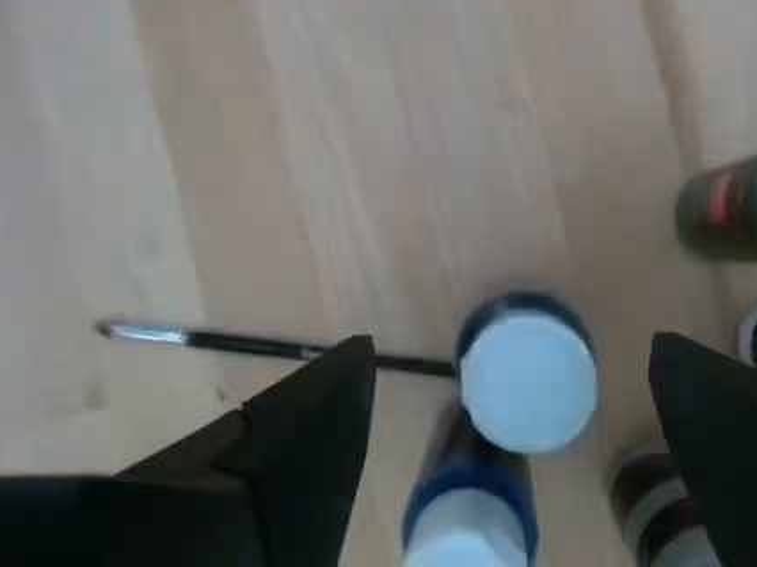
Fill the blank with right or left so the sentence is incorrect for the camera view: 'The gripper is not to the ___ of the thin paintbrush.' right
If the camera were level and pointing due south, would the thin paintbrush be toward the west or east? east
